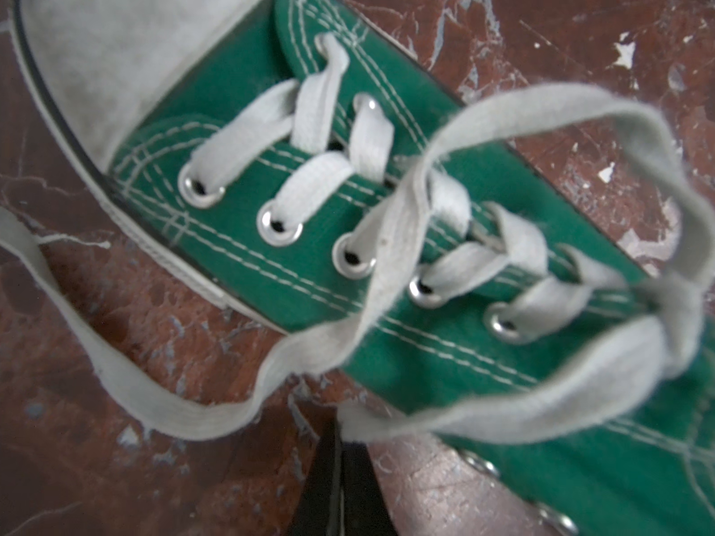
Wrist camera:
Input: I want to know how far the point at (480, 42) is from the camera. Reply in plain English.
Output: Maybe 12.2 cm.
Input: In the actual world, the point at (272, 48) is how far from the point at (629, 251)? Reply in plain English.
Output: My estimate is 13.8 cm.
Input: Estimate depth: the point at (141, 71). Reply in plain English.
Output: It's 6.3 cm away.
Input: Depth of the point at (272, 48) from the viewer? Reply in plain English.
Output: The camera is 7.0 cm from the point at (272, 48).
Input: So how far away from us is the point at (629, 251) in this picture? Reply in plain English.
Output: The depth is 11.9 cm.
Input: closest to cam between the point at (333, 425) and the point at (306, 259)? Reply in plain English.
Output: The point at (306, 259), by the look of it.
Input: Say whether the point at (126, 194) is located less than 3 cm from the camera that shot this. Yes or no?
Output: no
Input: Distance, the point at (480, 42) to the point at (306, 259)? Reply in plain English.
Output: roughly 11.6 cm
